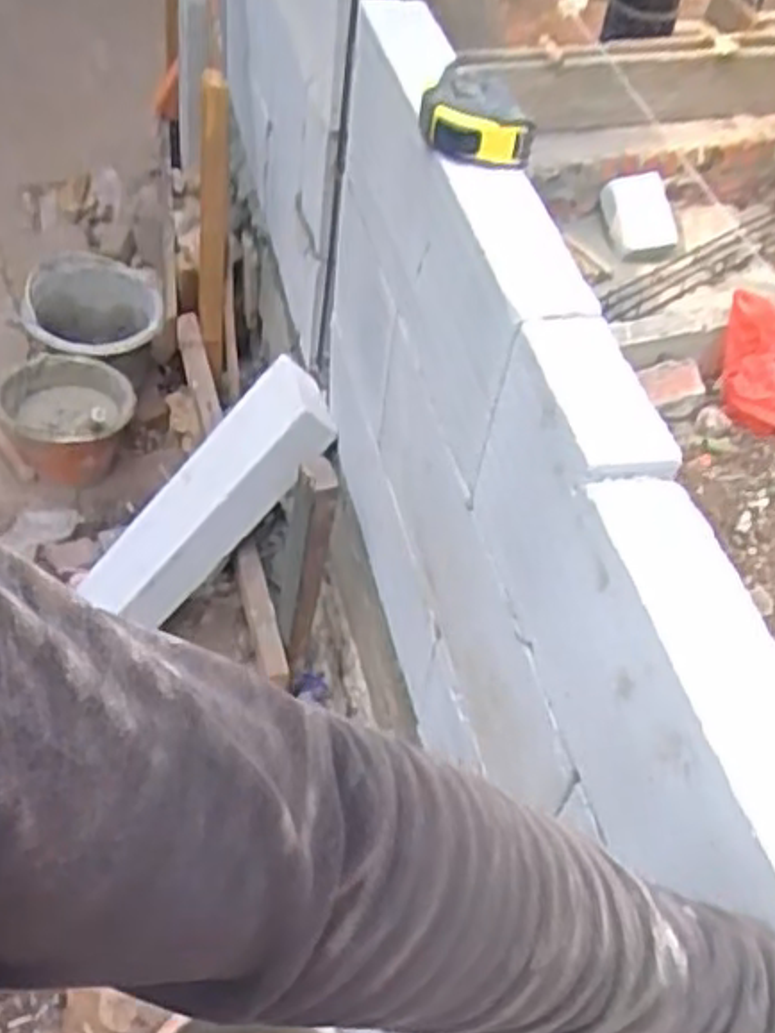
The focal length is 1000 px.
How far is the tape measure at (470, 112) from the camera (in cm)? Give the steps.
Opposite edges: (419, 124), (534, 124)
Physical size ≈ 10.7 cm
Apparent size = 534 - 419 = 115 px
Depth = focal length · physical size / apparent size = 1000 · 10.7 / 115 = 93.0 cm
